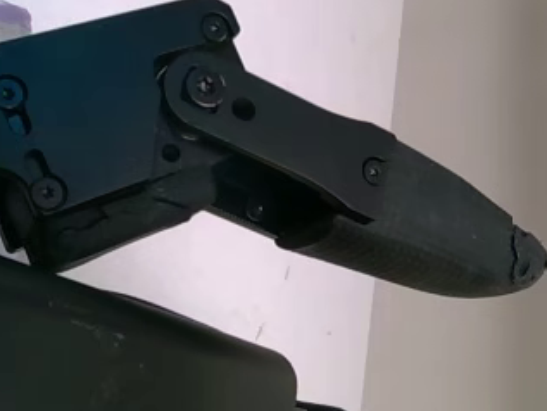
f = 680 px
Q1. Please tell me the depth of the spot at (64, 221) as seen from the camera. Use centimetres. Reply in plain English.
A1. The spot at (64, 221) has a depth from the camera of 7.9 centimetres.

Q2. Is the spot at (409, 107) or is the spot at (339, 323) the farther one from the camera? Reply in plain English.
A2. Of the pair the spot at (409, 107) and the spot at (339, 323), the one farther out is the spot at (409, 107).

Q3. Along the viewing direction, how far away is the spot at (352, 75) in centimetres? Reply in plain English.
A3. The range from the camera to the spot at (352, 75) is 57.2 centimetres.

Q4. Okay, the spot at (411, 21) versus the spot at (54, 159): which one's closer to the camera? Reply in plain English.
A4. When the spot at (411, 21) and the spot at (54, 159) are compared by distance to the camera, the closer is the spot at (54, 159).

Q5. What is the depth value of the spot at (318, 38) in centimetres? Reply in plain English.
A5. In this image, the depth of the spot at (318, 38) is roughly 50.4 centimetres.

